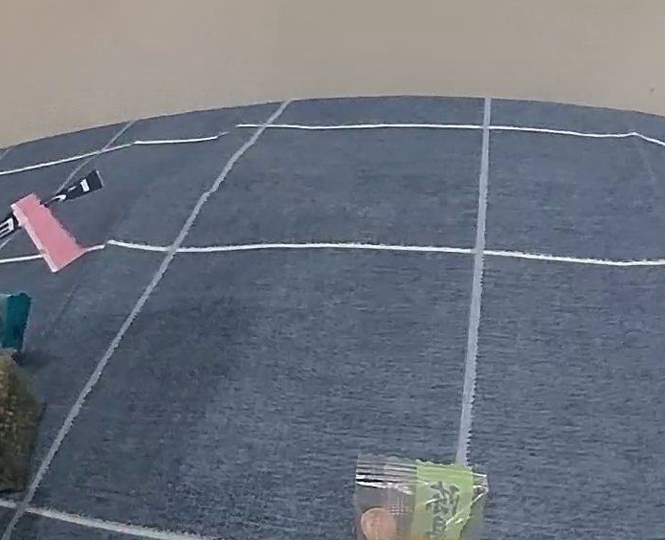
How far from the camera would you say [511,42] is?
1.069ft

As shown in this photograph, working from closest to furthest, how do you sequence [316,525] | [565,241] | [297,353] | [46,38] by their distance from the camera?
[316,525]
[297,353]
[565,241]
[46,38]

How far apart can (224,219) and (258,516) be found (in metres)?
0.152

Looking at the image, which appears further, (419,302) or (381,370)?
(419,302)

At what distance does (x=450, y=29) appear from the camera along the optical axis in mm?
332

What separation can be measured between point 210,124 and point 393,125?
0.122 m

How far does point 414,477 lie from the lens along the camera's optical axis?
125 mm

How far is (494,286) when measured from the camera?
0.197 m

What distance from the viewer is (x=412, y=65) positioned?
0.351m

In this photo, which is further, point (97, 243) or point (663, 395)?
point (97, 243)

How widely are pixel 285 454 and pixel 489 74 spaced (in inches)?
10.86

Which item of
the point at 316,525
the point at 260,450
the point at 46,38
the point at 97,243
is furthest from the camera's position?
the point at 46,38

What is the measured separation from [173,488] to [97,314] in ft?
0.322

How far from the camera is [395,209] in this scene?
246 millimetres

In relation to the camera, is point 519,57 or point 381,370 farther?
point 519,57

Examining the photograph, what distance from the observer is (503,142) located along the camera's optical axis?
0.957ft

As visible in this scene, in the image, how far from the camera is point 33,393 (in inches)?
7.06

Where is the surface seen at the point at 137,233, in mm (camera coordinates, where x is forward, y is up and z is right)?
(267, 21, -91)

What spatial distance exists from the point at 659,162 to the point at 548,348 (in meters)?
0.160

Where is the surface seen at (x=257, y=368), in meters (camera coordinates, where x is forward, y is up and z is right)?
(0.181, -0.030, -0.023)

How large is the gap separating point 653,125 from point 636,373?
0.695 ft

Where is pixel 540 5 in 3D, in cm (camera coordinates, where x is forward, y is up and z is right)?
(30.8, 16.2, 11.2)

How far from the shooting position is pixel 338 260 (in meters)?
0.221
